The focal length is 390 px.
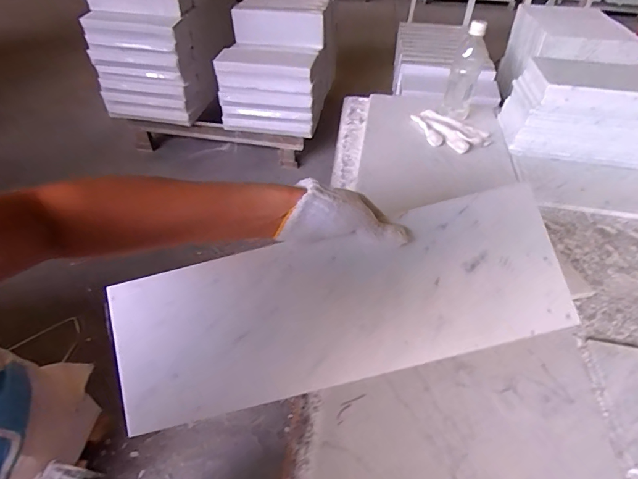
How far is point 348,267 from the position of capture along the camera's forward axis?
396 mm

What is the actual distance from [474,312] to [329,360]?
152mm

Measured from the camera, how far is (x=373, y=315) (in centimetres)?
39.4

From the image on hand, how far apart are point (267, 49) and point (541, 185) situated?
5.845ft

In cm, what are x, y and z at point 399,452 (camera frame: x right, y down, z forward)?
(8.2, 21.8, 40.2)

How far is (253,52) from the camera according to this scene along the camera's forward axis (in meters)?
2.062

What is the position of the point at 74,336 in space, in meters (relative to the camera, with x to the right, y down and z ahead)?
(-0.877, 0.346, 1.410)

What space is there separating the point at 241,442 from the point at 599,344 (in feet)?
3.211

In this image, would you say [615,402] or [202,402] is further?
[615,402]

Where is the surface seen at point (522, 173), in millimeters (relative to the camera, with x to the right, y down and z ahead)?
(403, -130, 776)

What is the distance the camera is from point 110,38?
6.661 feet

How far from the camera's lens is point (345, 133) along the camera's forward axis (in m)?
0.895

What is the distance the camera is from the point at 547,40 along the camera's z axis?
2.117m

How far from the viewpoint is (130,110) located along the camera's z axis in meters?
2.253

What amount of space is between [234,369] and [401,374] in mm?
194

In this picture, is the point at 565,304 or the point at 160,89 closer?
the point at 565,304

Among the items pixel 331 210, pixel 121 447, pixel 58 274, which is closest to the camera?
pixel 331 210

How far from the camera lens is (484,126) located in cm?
91.0

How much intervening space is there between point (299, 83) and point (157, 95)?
828 millimetres

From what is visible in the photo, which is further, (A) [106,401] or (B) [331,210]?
(A) [106,401]

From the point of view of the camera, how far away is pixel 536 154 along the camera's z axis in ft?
2.736

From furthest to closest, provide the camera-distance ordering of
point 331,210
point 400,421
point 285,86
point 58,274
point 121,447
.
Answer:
point 285,86 > point 58,274 > point 121,447 > point 400,421 > point 331,210

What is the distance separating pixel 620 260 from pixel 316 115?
1.899 m
